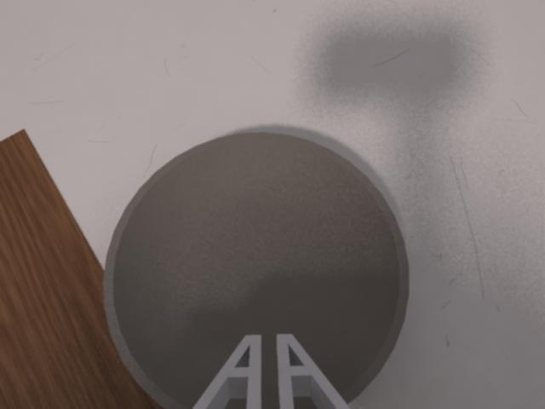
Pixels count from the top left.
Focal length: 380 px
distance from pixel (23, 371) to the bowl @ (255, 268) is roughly 84 millimeters
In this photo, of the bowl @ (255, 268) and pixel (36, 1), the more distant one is pixel (36, 1).
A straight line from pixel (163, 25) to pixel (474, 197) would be 162 millimeters long.
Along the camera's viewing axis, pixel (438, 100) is 164 millimeters out.
